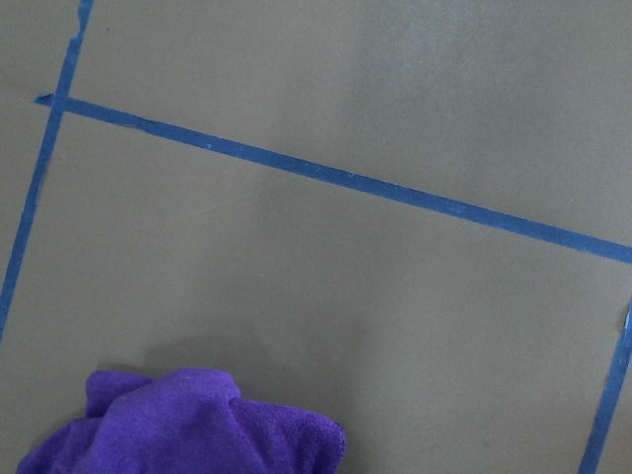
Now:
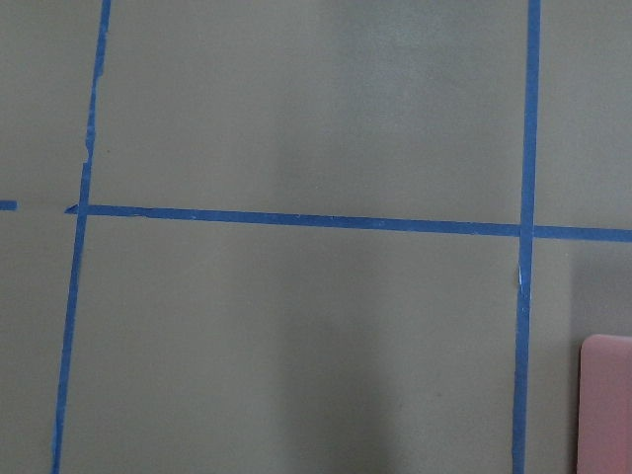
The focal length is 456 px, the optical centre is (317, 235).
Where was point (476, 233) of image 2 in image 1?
[584, 249]
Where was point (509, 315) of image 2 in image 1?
[600, 364]
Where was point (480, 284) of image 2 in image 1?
[572, 317]
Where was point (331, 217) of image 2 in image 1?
[395, 186]
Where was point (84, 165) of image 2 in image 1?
[71, 42]
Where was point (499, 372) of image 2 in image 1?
[568, 433]
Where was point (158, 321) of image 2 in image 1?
[136, 273]
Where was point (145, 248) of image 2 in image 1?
[136, 173]
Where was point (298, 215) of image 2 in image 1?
[351, 174]
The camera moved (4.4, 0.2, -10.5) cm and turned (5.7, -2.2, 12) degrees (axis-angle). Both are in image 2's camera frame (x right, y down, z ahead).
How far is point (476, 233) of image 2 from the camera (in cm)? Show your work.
Match in image 1: (584, 249)
Lens distortion: small
Corrected for the turn = (584, 249) rotated by (-5.7, 2.2, -12) degrees = (610, 236)
Parallax in x = 610 - 476 = 134 px
Pixels from centre = 610 - 317 = 293 px
Depth = (focal length × move right - pixels from centre × move ahead) / parallax = (456 × 4.4 - 293 × (-10.5)) / 134 = (2006.4 - (-3076.5)) / 134 = 5082.9 / 134 = 37.9 cm
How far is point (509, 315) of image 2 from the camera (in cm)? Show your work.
Match in image 1: (600, 364)
Lens distortion: small
Corrected for the turn = (600, 364) rotated by (-5.7, 2.2, -12) degrees = (660, 350)
Parallax in x = 660 - 509 = 151 px
Pixels from centre = 660 - 317 = 343 px
Depth = (focal length × move right - pixels from centre × move ahead) / parallax = (456 × 4.4 - 343 × (-10.5)) / 151 = (2006.4 - (-3601.5)) / 151 = 5607.9 / 151 = 37.1 cm
